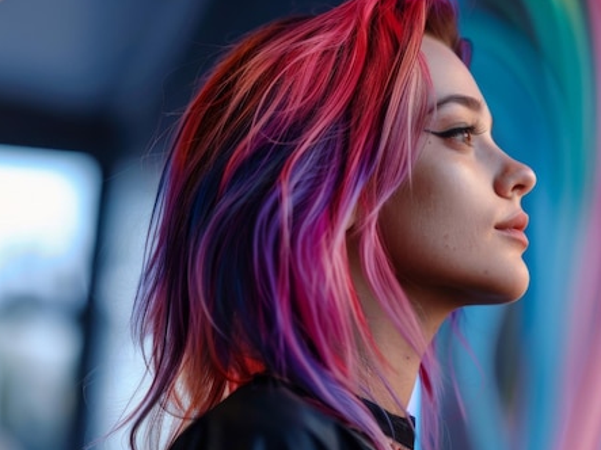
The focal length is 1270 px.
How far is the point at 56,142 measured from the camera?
6.55m

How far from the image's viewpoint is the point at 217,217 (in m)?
1.29

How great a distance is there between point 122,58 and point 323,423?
15.5 feet

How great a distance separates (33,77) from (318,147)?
517 centimetres

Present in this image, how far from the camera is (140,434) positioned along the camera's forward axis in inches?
125

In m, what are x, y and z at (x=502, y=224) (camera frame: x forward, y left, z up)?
(1.36, -0.22, 0.00)

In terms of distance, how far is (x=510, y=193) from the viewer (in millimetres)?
1381

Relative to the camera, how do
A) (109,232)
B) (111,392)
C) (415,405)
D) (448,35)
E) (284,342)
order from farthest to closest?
(109,232)
(111,392)
(415,405)
(448,35)
(284,342)

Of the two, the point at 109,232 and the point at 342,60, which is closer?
the point at 342,60

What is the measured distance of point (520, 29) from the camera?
1874 mm

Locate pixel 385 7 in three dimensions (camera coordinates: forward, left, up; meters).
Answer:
(1.45, -0.10, 0.25)

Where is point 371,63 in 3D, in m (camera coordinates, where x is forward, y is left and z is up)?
(1.38, -0.08, 0.18)

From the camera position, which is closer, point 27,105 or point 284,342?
point 284,342

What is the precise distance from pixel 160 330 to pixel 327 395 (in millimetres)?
286

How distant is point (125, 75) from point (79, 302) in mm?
1233

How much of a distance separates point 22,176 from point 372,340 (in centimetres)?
521

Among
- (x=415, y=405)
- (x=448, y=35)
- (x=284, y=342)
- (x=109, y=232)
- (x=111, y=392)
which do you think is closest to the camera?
(x=284, y=342)

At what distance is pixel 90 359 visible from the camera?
20.7 ft

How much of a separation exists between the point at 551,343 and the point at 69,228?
188 inches

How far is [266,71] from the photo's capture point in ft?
4.58

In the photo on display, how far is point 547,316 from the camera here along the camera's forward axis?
1.76 m

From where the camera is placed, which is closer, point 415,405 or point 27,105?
point 415,405

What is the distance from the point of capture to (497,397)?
1.82 meters
